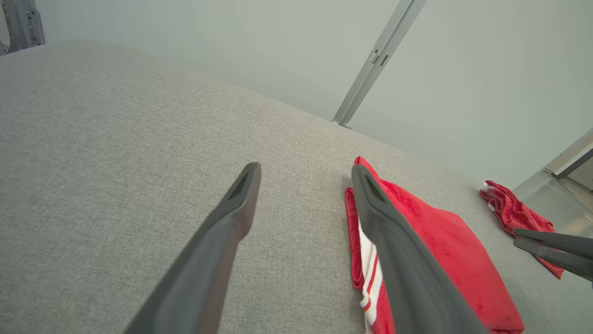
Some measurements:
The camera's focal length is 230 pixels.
1. When you look at this picture and think about how far things are from the camera, which would you say is nearer, the spot at pixel x=160, y=124 or the spot at pixel x=493, y=235? Tell me briefly.
the spot at pixel x=160, y=124
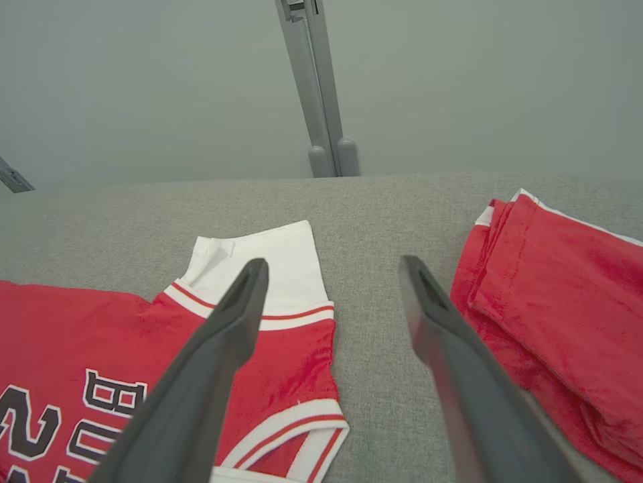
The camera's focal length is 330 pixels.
2. When you look at this picture and think about how far things are from the camera, which would you say is nearer, the spot at pixel x=336, y=65 or the spot at pixel x=78, y=384? Tell me briefly.
the spot at pixel x=78, y=384
